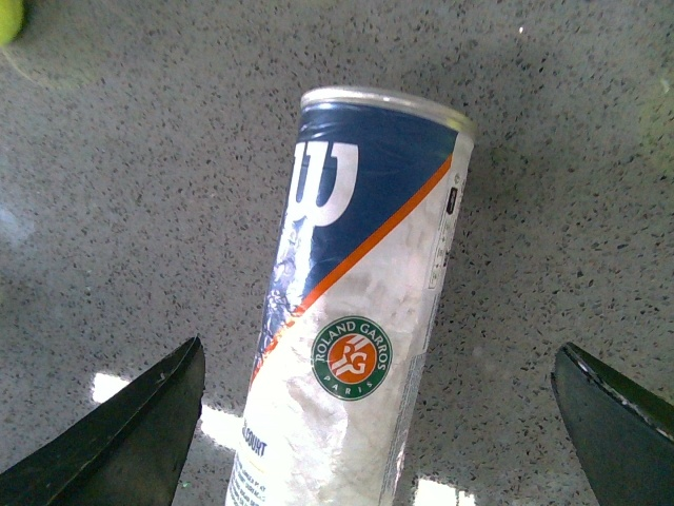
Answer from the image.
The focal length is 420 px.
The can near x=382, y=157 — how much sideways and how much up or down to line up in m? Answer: Right 0.007 m, up 0.029 m
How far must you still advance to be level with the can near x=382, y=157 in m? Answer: Approx. 0.061 m
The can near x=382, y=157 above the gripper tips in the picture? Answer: Yes
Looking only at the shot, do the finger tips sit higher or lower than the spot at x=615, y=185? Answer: Lower
